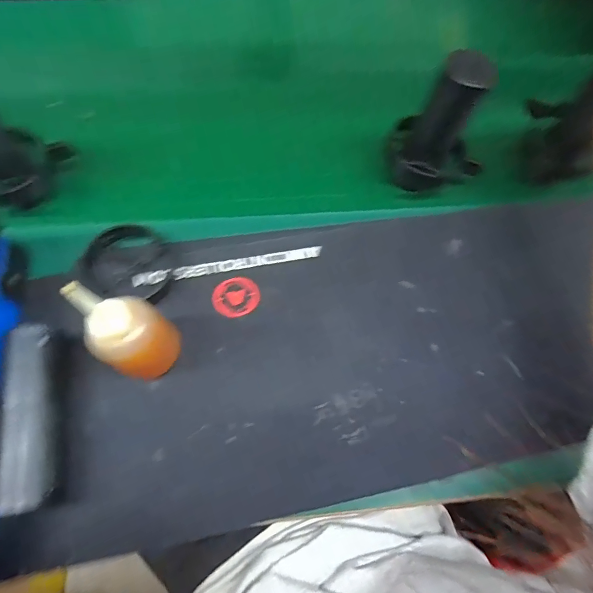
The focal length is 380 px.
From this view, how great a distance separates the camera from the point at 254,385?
1.442 feet

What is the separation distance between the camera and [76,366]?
1.294 feet

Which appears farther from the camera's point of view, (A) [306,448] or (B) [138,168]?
(B) [138,168]

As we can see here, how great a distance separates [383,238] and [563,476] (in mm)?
328

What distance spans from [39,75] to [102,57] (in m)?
0.11

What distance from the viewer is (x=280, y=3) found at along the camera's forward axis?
2.376 feet

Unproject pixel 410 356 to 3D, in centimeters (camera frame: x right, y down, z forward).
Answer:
(14.4, 7.6, 47.9)

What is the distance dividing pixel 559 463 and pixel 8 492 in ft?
1.76

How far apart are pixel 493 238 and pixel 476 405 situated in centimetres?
20.7

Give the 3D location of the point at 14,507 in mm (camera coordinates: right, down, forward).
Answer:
(-240, 180, 322)

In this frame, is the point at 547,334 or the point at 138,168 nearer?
the point at 547,334

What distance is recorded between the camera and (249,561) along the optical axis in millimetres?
465

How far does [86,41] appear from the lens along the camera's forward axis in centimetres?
67.7

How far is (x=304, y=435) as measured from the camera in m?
0.44

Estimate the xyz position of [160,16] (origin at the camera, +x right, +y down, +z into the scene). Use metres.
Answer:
(-0.246, -0.507, 0.706)

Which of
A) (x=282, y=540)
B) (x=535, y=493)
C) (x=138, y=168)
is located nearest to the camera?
(x=535, y=493)

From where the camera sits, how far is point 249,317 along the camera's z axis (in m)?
0.45

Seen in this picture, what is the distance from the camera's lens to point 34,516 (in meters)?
0.35

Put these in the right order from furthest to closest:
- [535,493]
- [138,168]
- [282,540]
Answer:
[138,168] > [282,540] > [535,493]

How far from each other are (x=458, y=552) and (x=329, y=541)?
0.491 feet

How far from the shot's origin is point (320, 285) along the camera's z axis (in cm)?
47.0

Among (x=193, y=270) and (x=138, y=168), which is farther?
(x=138, y=168)
